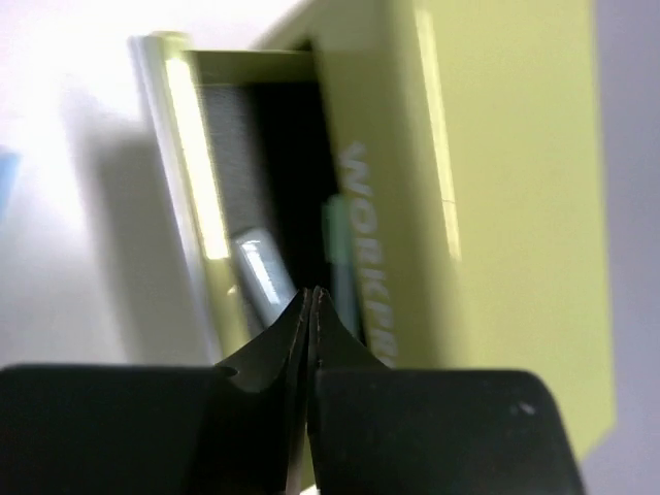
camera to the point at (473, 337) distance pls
18.0 cm
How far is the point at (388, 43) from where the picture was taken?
15.8 cm
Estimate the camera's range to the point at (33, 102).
25.3 cm
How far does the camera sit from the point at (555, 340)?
21.4 cm
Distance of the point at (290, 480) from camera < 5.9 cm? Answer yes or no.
No
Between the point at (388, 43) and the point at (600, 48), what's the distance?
34.4 cm
